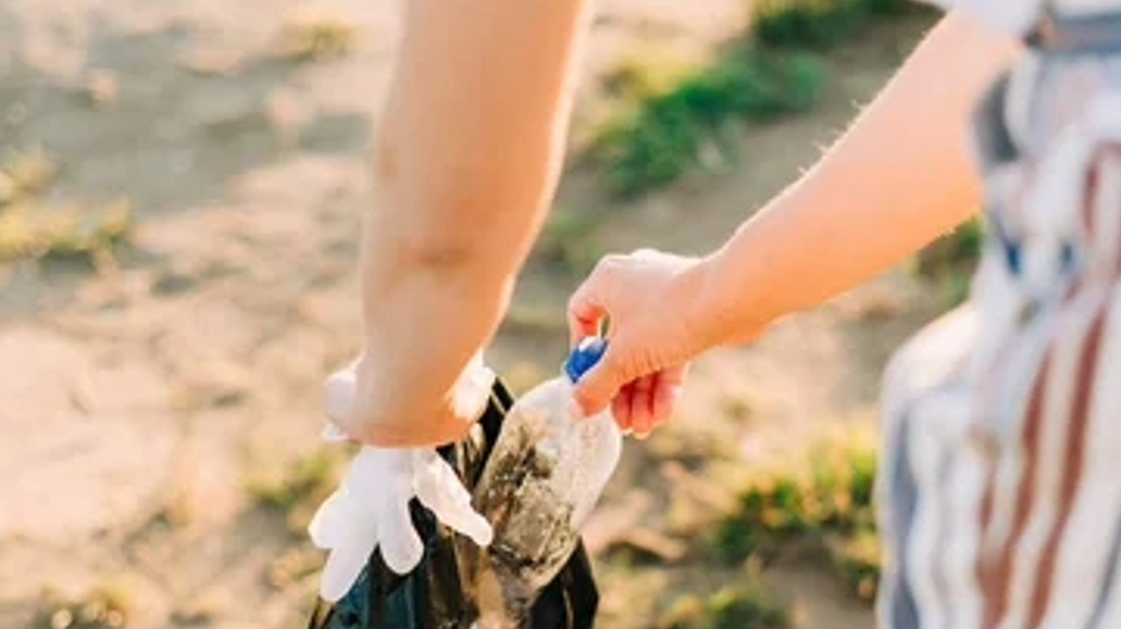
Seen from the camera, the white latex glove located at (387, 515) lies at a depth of 1.69 meters.
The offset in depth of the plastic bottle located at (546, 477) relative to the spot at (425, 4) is 0.45 meters.
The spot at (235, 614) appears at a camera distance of 2.43 meters.
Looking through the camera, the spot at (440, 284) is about 1.45 meters away.
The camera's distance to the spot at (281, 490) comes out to 2.55 meters.
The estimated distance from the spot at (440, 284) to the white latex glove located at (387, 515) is 0.27 meters.
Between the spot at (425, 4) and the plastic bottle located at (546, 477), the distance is 0.49 meters.
